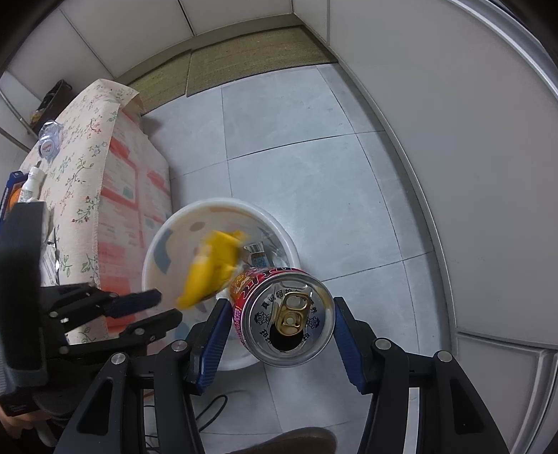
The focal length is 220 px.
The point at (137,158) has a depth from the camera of 0.323 metres.
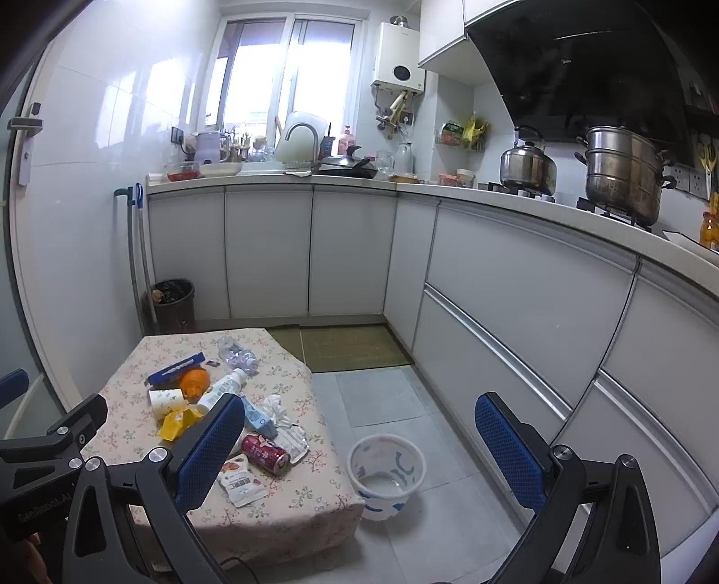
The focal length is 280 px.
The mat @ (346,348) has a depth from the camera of 1.297 metres.
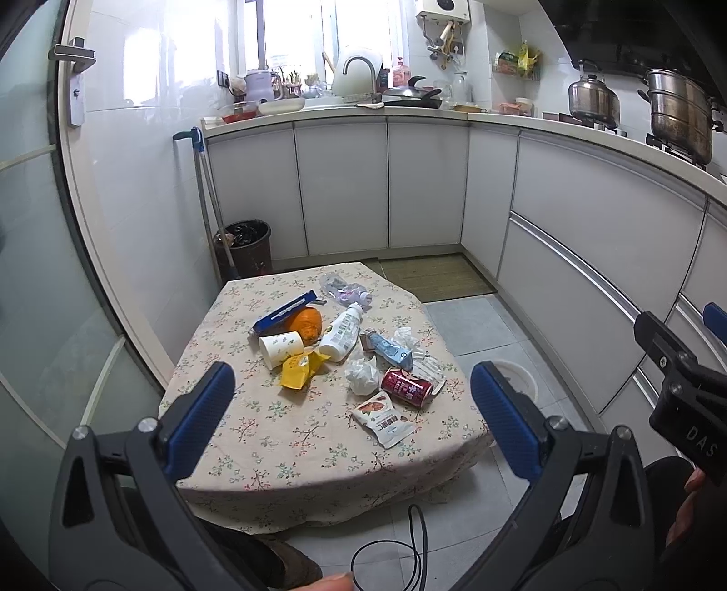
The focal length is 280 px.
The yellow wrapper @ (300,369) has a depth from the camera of 0.501 metres.
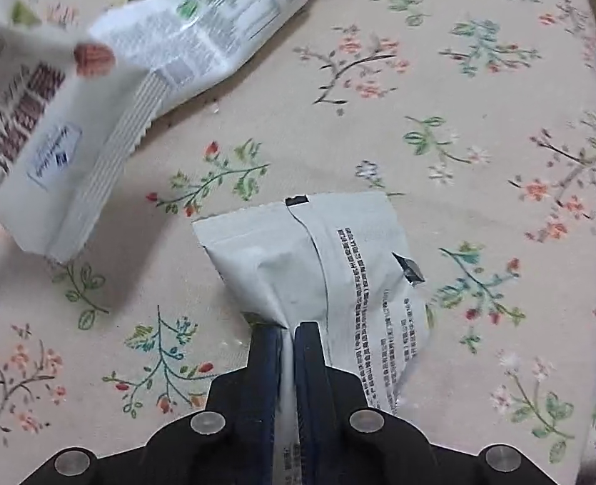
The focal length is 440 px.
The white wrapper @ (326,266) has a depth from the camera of 0.119 metres.
